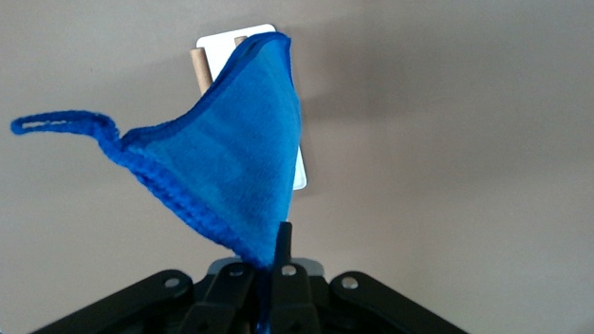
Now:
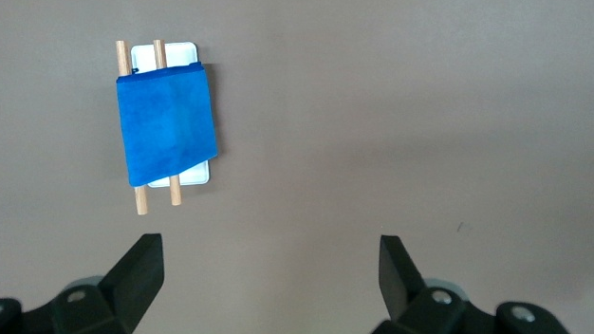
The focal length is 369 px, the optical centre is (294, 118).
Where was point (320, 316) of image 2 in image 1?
[440, 309]
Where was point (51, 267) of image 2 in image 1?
hidden
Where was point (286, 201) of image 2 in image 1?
[397, 197]
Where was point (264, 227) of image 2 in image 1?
[373, 226]
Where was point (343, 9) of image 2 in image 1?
out of view
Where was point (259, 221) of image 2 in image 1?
[368, 220]
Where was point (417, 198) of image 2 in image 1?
[556, 178]
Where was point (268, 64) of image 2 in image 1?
[366, 38]
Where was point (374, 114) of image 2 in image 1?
[504, 84]
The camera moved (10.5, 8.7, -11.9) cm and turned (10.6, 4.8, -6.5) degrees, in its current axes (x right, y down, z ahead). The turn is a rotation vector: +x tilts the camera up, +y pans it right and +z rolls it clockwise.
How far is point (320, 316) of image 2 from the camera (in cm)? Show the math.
Match in image 1: (440, 309)
Lens distortion: small
With the camera's turn undone = (440, 309) rotated by (-10.6, -4.8, 6.5) degrees = (393, 414)
Shift in y = 414 - 316 = 98 px
Pixels from centre = 414 - 118 = 296 px
Depth = (focal length · move down - pixels from centre · move ahead) / shift = (369 · 8.7 - 296 · (-11.9)) / 98 = (3210.3 - (-3522.4)) / 98 = 6732.7 / 98 = 68.7 cm
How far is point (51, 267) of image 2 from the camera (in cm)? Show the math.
Match in image 1: hidden, so can't triangulate
Depth by eye ≈ 64.5 cm
